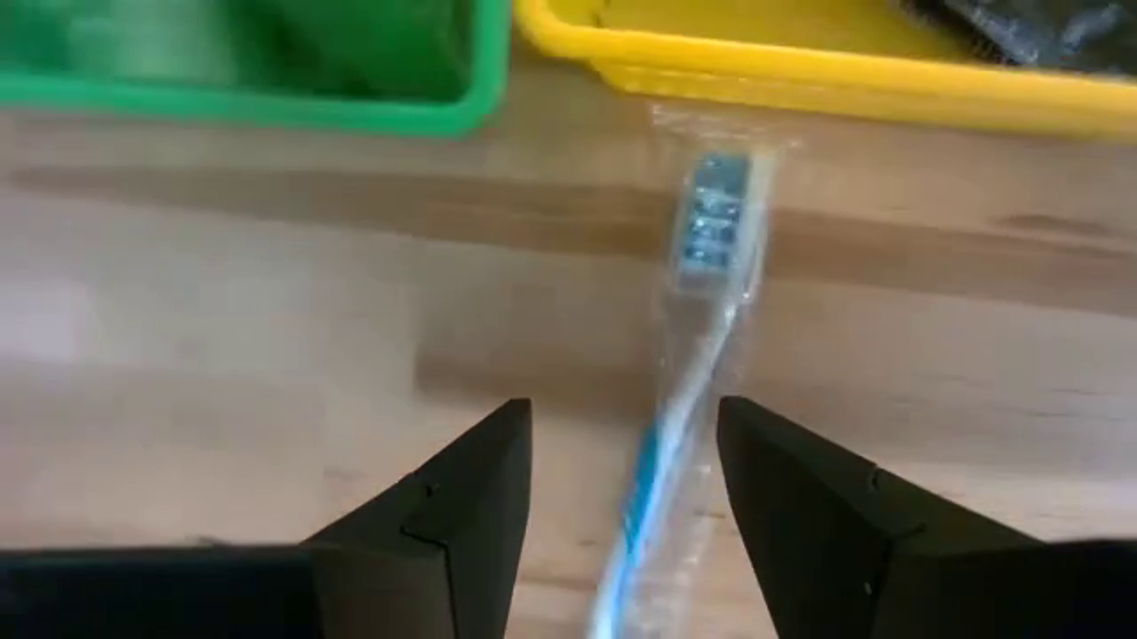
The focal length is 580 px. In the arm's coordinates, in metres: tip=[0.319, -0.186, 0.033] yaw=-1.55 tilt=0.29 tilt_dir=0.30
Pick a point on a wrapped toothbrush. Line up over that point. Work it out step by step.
Wrapped toothbrush: at (684, 375)
Spot straight below the gripper: (632, 377)
Gap right in the image: about 0.013 m
Gap up in the image: about 0.001 m
Image right, in the arm's axes = (cos(yaw), sin(yaw)) = (cos(-1.55), sin(-1.55)) = (0.021, -1.000)
Image up, in the arm's axes = (-sin(yaw), cos(yaw)) = (1.000, 0.021)
Move = gap right * image right + gap up * image up = 0.013 * (0.021, -1.000) + 0.001 * (1.000, 0.021) = (0.001, -0.013) m
Target = tip + move = (0.319, -0.186) + (0.001, -0.013) = (0.320, -0.199) m
Distance to move = sqrt(0.001^2 + (-0.013)^2) = 0.013 m
Lined up to begin with (within 0.02 m)? 0.013 < 0.02, so yes
